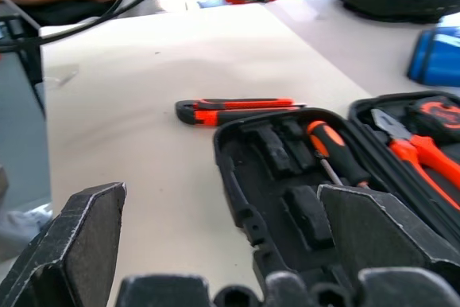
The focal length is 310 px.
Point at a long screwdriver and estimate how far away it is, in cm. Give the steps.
Pixel: (326, 141)
Opposite edges: (330, 163), (348, 147)
Size in the image = sqrt((348 - 330)^2 + (163 - 147)^2) = 24 px
Real size ≈ 2.2 cm
Distance = focal length * real size / size in the image = 310 * 2.2 / 24 = 28.4 cm
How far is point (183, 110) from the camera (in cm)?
32.5
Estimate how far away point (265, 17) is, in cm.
51.9
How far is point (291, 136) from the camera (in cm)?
29.1
